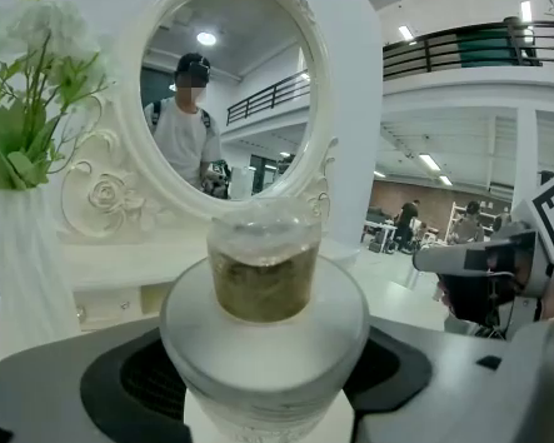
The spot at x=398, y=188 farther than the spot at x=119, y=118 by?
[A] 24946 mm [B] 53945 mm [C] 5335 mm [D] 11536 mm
[C]
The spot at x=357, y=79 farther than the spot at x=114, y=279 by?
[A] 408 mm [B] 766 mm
[A]
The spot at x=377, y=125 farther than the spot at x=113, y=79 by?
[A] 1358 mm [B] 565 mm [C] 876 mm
[B]
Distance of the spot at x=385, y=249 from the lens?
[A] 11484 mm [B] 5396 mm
[B]
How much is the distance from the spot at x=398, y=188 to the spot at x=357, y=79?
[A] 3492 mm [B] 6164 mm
[B]
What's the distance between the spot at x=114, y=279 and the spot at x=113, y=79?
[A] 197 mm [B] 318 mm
[B]
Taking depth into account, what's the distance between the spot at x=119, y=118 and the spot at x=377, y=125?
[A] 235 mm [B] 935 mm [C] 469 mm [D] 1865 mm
[B]
